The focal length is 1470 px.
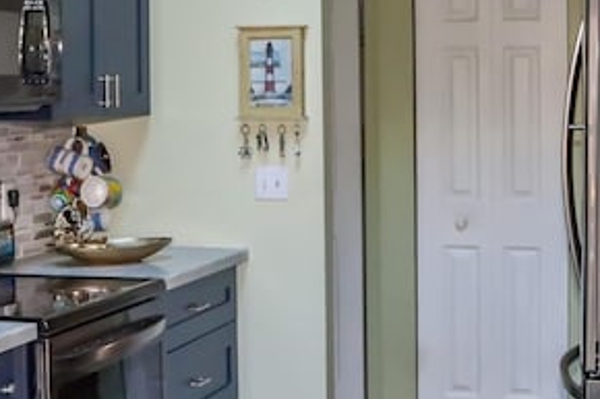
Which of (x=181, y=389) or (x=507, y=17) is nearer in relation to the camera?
(x=181, y=389)

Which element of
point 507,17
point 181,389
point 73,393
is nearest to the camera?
point 73,393

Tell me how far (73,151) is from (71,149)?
1 cm

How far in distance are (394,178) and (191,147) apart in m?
1.12

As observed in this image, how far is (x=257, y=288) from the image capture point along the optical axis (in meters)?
4.66

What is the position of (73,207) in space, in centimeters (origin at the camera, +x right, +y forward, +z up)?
(-72, 463, -3)

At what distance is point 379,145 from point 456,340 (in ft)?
2.58

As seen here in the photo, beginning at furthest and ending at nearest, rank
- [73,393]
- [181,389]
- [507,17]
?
1. [507,17]
2. [181,389]
3. [73,393]

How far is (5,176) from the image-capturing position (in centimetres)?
438

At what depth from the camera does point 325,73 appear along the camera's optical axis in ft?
15.0

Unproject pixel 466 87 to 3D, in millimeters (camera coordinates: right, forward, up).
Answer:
(620, 5474, 416)

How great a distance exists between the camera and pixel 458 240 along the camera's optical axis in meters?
5.53

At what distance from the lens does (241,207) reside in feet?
15.3

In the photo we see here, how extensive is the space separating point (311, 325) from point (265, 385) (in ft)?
0.81

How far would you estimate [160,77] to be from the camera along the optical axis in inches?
185

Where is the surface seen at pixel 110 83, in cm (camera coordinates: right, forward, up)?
(-57, 438, 35)

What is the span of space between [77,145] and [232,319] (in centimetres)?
74

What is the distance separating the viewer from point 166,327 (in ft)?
13.4

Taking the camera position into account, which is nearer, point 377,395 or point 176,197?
point 176,197

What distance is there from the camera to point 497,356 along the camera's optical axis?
5.54m

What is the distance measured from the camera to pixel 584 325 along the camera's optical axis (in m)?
3.68

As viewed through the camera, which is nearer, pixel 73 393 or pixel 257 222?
pixel 73 393

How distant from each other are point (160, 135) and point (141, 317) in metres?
0.97
